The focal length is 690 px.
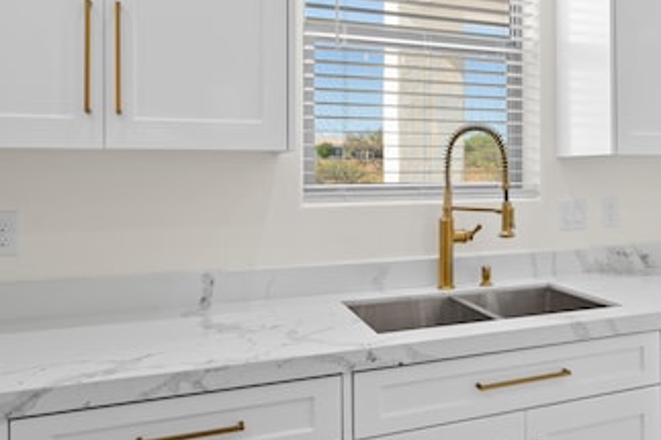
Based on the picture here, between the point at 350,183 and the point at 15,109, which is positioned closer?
the point at 15,109

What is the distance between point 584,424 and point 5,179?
64.4 inches

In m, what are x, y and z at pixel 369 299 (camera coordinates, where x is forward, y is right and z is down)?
(2.10, 0.13, 0.24)

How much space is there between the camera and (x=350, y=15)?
2.25 meters

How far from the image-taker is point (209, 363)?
1.50 m

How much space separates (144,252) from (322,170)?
58 centimetres

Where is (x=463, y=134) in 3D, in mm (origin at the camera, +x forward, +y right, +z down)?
(2276, 453, -291)

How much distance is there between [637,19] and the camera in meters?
2.09

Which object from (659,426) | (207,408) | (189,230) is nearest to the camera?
(207,408)

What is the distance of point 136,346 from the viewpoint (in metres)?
1.66

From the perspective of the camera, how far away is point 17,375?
1487 mm

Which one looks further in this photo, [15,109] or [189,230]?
[189,230]

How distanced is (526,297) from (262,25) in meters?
1.22

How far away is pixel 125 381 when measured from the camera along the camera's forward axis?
143 cm

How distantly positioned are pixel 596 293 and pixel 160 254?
1295 millimetres

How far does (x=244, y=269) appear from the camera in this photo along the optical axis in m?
2.14

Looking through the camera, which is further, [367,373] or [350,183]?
[350,183]

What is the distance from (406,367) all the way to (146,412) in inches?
21.3

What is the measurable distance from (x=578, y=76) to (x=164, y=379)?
1.64 meters

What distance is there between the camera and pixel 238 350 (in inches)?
62.2

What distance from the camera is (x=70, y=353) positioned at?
163 cm

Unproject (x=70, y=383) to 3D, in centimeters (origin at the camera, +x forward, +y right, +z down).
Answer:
(142, -47, 30)

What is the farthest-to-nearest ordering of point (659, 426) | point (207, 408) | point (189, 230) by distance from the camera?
point (189, 230)
point (659, 426)
point (207, 408)
